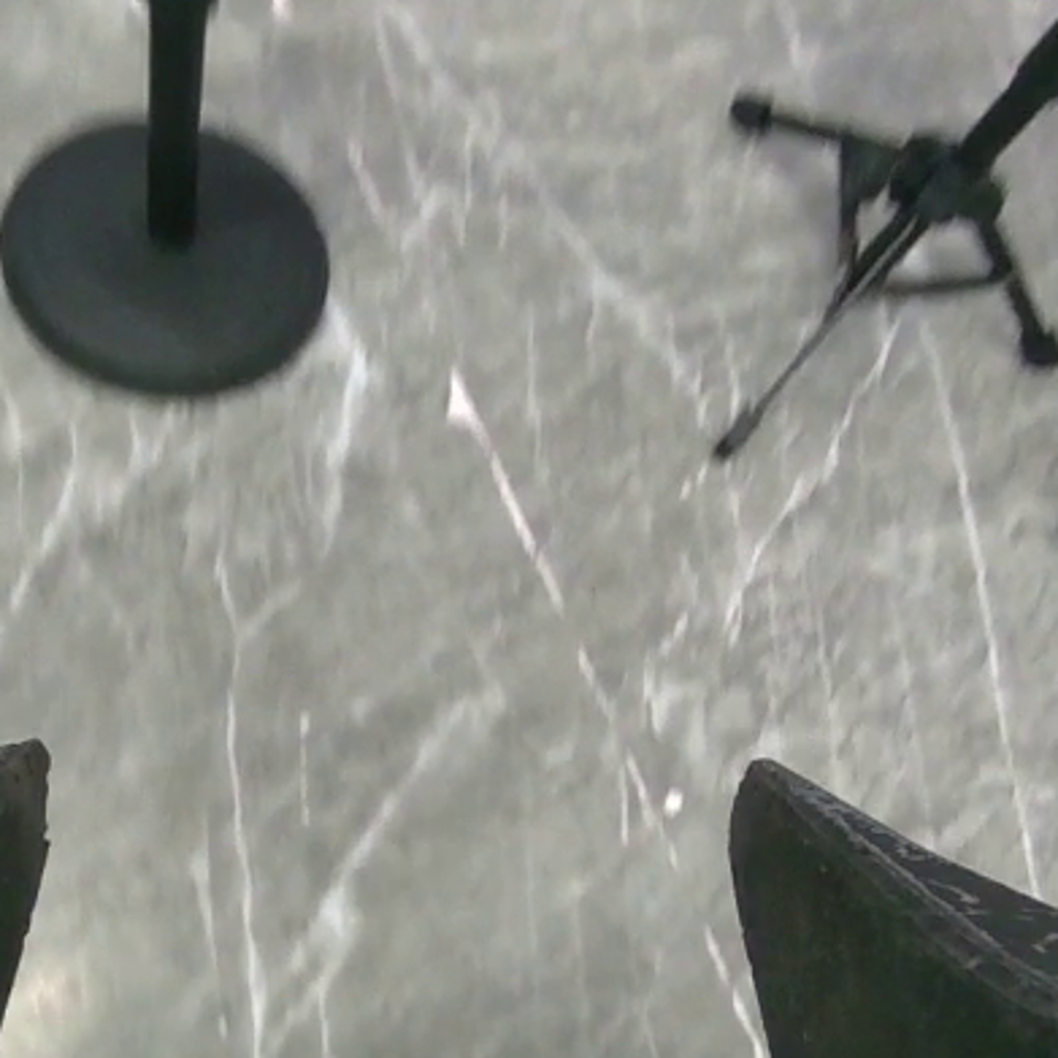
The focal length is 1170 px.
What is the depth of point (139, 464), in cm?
39.6
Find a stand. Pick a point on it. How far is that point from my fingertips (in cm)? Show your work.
Where the fingertips would meet: at (387, 775), depth ≈ 14.9 cm
Stand: at (163, 244), depth ≈ 40.5 cm
Ahead = object depth − fingertip depth = 40.5 − 14.9 = 25.6 cm
Right of the fingertips ≈ -8.8 cm
Down from the fingertips ≈ -15.4 cm
Distance = √(ahead² + right² + down²) = √(25.6² + (-8.8)² + (-15.4)²) = 31.1 cm
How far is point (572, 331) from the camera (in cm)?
45.7
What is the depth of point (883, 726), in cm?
43.0
